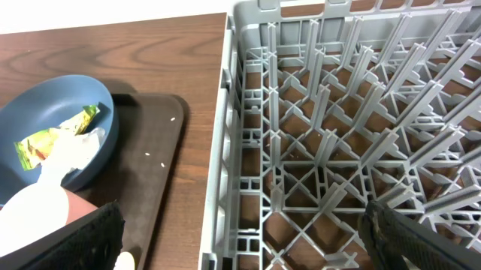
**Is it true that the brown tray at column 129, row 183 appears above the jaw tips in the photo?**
Yes

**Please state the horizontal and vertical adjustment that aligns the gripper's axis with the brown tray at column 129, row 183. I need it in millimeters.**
Left by 148 mm, then down by 126 mm

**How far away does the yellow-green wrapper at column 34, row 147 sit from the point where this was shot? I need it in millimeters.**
Approx. 343 mm

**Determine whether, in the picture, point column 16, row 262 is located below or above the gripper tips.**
Below

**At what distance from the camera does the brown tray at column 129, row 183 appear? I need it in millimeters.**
Approx. 329 mm

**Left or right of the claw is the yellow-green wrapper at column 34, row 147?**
Left

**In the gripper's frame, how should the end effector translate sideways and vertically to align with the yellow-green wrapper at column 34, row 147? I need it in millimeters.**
Left by 292 mm, then down by 89 mm

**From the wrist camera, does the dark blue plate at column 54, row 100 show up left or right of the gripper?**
Left

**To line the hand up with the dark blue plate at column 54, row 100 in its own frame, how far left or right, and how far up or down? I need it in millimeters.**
Left by 298 mm, then down by 42 mm

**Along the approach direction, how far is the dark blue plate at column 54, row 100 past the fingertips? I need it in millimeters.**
Approx. 302 mm

